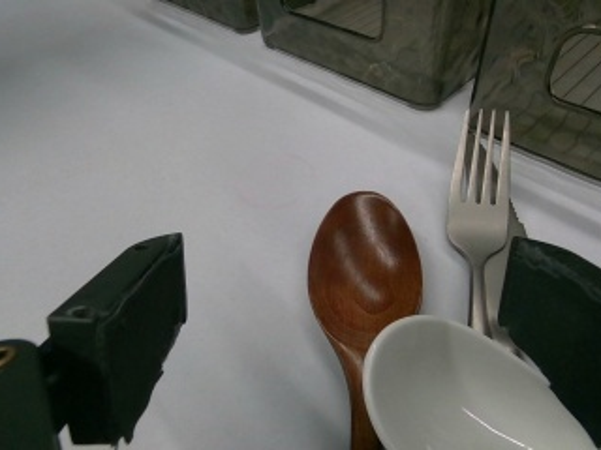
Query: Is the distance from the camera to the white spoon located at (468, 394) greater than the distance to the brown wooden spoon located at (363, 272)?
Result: Nope
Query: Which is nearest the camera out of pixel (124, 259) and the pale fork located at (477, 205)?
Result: Out of pixel (124, 259) and the pale fork located at (477, 205), closest to the camera is pixel (124, 259).
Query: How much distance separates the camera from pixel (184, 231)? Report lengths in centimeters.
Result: Pixel (184, 231) appears at a camera distance of 18.6cm.
